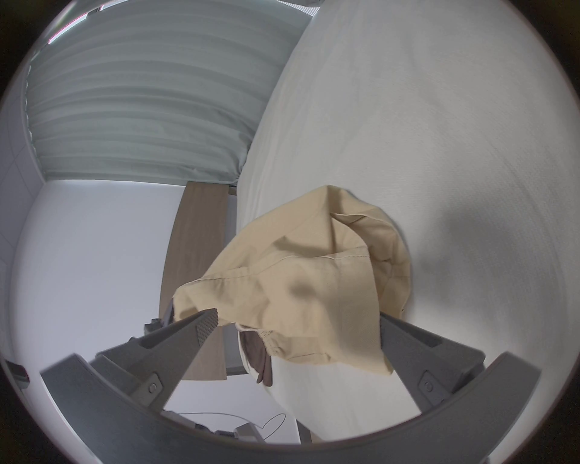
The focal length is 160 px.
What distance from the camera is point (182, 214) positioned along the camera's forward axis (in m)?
1.062

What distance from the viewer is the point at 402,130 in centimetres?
12.7

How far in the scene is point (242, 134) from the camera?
100.2 cm

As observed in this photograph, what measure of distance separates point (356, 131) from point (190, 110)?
117.3 cm

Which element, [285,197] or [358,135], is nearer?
[358,135]

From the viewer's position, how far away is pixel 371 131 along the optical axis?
0.543ft

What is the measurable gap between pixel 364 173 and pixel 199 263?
1.070m

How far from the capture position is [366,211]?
151 mm

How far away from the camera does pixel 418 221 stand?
11.9 cm

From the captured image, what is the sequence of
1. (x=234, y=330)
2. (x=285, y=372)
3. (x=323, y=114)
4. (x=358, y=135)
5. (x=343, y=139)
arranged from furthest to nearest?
1. (x=234, y=330)
2. (x=285, y=372)
3. (x=323, y=114)
4. (x=343, y=139)
5. (x=358, y=135)

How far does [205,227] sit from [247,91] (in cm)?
98.9

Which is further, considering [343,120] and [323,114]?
[323,114]

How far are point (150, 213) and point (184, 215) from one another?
328 mm

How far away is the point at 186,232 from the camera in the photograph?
101.2 centimetres

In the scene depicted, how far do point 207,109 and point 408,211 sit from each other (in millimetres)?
1273

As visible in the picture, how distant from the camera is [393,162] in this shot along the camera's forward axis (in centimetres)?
14.2

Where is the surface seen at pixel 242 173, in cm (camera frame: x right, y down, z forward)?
(-37.8, -47.5, 118.7)

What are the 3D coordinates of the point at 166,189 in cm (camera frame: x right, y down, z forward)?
(-112.9, -39.8, 118.1)

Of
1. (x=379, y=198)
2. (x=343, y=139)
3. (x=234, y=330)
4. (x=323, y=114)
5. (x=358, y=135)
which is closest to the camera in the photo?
(x=379, y=198)

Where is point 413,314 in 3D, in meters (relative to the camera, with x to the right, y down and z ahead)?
(0.116, 0.076, 0.112)

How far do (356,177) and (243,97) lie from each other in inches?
42.70

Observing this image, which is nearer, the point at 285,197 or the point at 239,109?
the point at 285,197

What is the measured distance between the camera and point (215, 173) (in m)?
1.269
